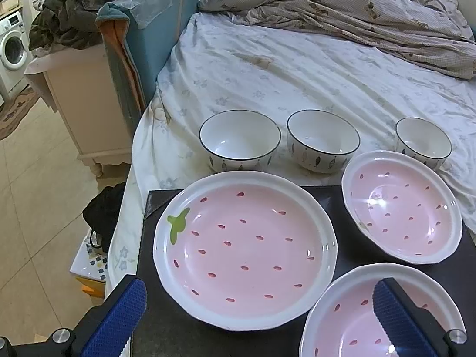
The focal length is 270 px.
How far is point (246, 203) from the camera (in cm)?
33.2
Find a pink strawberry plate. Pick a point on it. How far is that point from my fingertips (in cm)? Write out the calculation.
Where the fingertips would meet: pixel (258, 272), depth ≈ 13.1 cm
Pink strawberry plate: pixel (246, 245), depth ≈ 30.0 cm
Forward = object depth - fingertip depth = 30.0 - 13.1 = 16.9 cm
Right of the fingertips ≈ -1.4 cm
Down from the fingertips ≈ 1.4 cm
Distance = √(forward² + right² + down²) = √(16.9² + (-1.4)² + 1.4²) = 17.0 cm
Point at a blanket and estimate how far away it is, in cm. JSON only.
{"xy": [383, 0], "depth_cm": 73.2}
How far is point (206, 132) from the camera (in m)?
0.37
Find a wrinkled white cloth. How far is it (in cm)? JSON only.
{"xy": [304, 72], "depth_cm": 57.6}
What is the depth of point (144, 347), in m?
0.22
